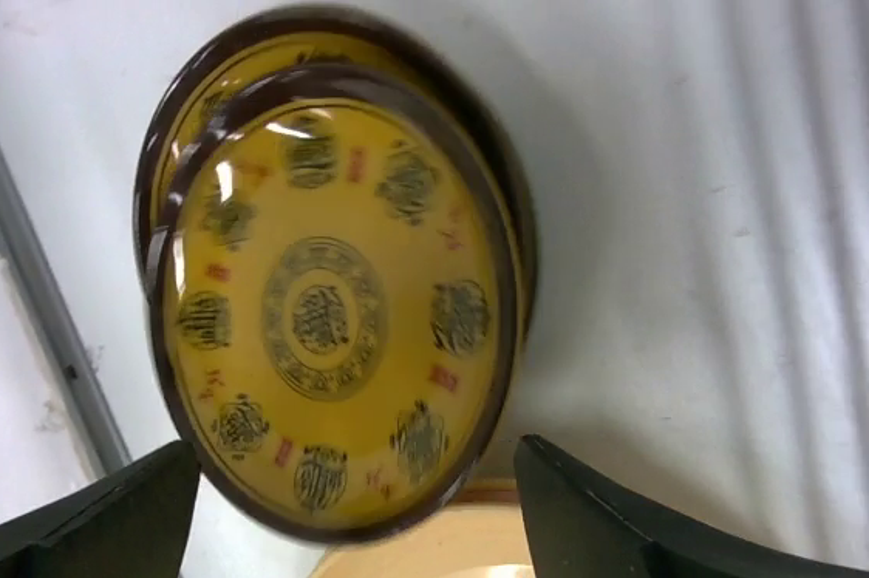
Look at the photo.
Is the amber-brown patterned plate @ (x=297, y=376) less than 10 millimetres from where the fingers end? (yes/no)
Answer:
no
